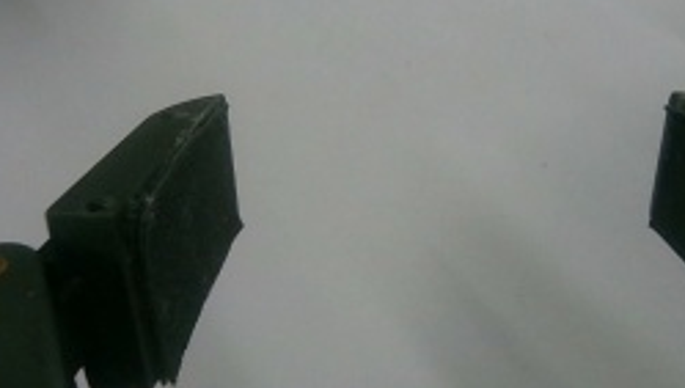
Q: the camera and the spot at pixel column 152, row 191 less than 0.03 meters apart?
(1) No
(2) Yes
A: (1) No
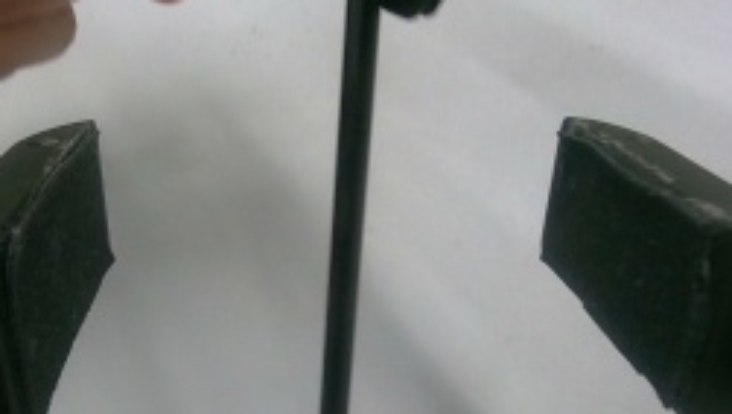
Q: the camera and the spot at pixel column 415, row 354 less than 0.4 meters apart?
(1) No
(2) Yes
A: (2) Yes
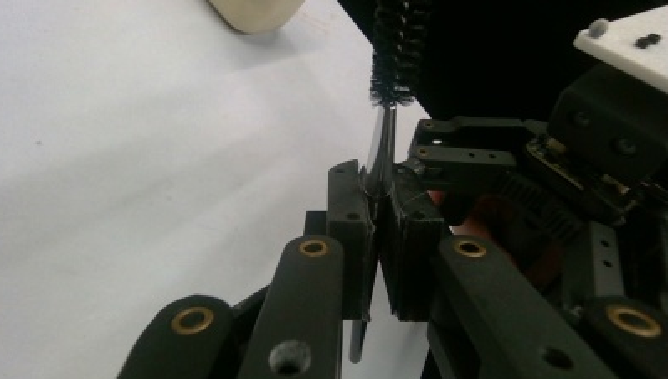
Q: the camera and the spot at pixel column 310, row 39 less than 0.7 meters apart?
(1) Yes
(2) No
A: (1) Yes
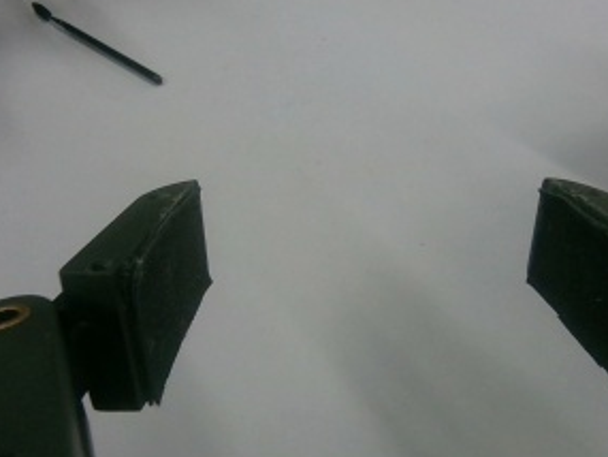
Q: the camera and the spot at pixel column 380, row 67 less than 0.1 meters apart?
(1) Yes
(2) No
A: (2) No
